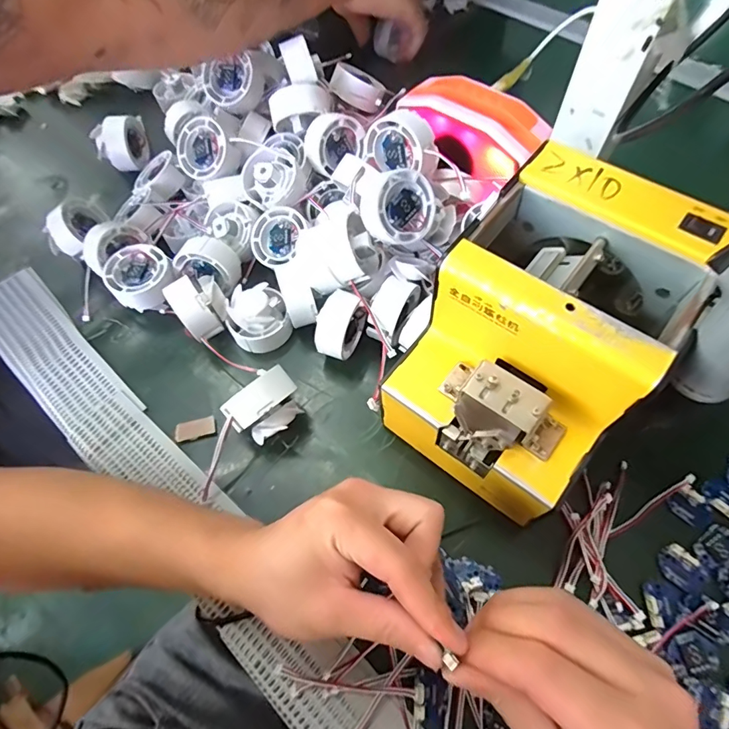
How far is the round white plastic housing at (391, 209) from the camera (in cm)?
35.4
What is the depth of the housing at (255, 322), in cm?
38.8
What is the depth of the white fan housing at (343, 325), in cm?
37.5
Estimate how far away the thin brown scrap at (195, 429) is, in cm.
36.1
